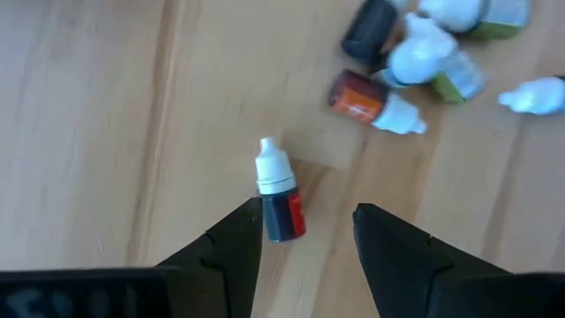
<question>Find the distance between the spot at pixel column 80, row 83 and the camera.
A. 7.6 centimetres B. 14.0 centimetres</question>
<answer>B</answer>
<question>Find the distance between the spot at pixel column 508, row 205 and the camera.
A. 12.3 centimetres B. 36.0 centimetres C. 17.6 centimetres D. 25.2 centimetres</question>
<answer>C</answer>
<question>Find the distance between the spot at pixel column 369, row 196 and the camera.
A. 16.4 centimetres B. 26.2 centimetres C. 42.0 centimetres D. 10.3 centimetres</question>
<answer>A</answer>
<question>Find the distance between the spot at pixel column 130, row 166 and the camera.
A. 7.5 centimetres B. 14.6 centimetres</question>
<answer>B</answer>
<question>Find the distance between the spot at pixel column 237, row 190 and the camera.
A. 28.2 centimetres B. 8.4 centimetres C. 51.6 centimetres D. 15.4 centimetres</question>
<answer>D</answer>
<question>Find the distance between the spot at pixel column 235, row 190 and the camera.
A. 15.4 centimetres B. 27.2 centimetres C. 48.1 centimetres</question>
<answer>A</answer>
